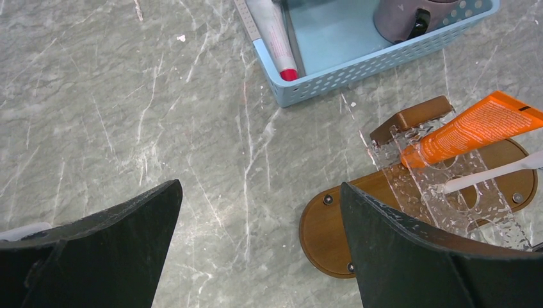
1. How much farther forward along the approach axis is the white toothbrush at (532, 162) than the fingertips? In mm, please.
22 mm
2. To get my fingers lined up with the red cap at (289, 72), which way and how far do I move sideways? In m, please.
right: 0.03 m
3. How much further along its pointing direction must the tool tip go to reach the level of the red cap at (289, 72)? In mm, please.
223 mm
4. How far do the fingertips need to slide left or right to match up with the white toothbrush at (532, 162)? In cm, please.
right: 16 cm
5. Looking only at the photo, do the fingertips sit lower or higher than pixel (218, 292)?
higher
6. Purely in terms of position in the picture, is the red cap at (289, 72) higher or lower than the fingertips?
higher
